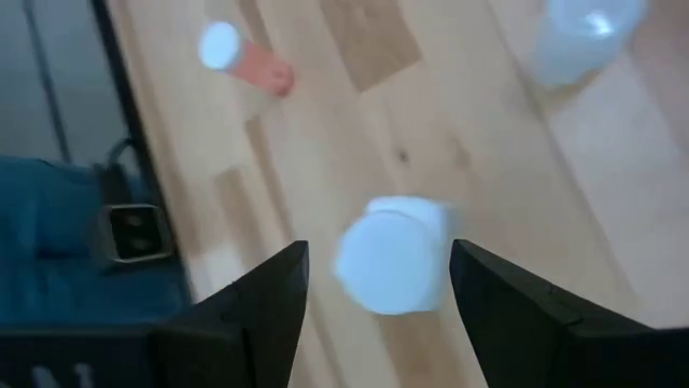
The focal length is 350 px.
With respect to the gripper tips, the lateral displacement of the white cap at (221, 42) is 8 cm left.
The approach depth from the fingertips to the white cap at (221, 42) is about 11 cm.
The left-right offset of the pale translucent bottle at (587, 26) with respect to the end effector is 8 cm right.
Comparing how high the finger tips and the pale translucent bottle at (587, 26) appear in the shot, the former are lower.
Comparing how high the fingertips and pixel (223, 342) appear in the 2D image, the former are higher.
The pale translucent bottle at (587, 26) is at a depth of 13 cm.
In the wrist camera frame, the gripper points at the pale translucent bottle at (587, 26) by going up.
